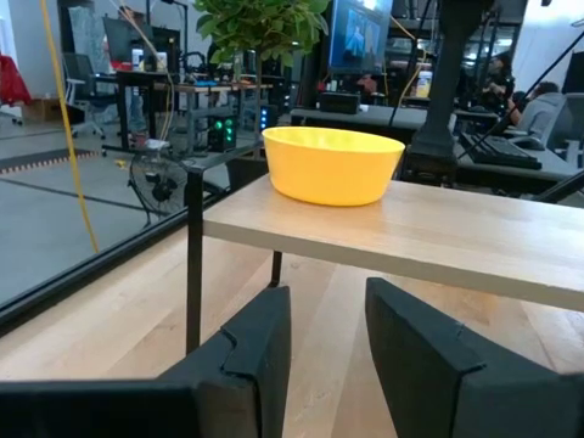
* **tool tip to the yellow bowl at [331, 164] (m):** 0.19
